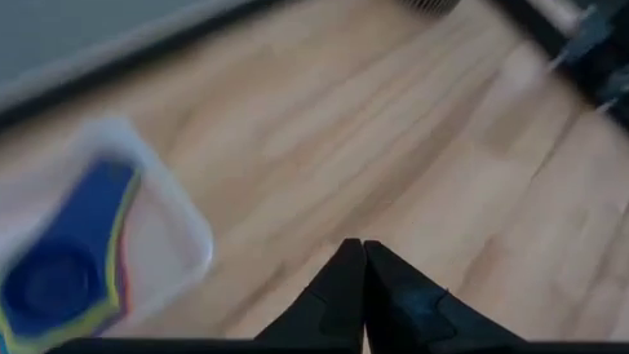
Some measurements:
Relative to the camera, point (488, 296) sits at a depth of 444 millimetres.
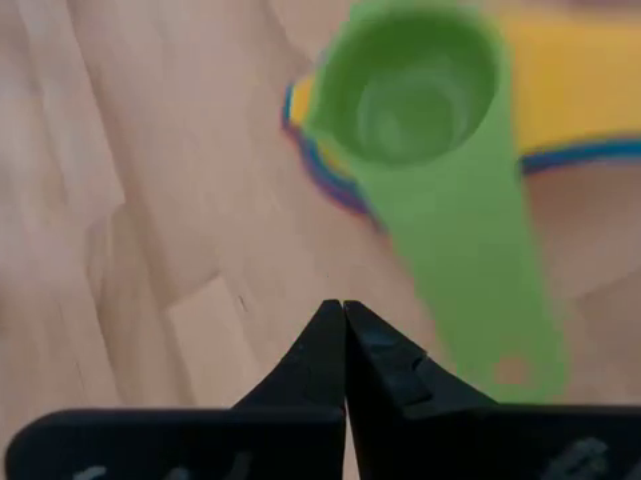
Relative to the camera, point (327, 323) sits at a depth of 89 millimetres.
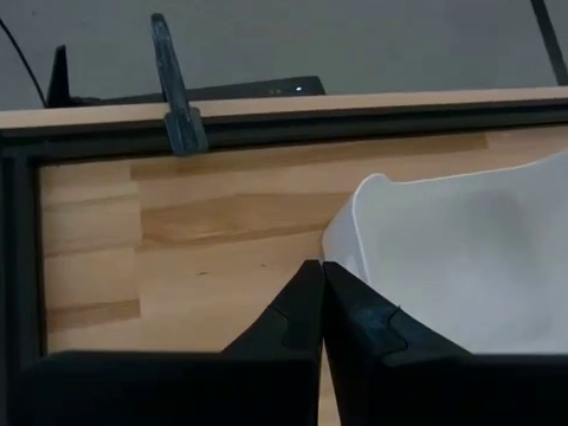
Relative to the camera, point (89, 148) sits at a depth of 255 millimetres.
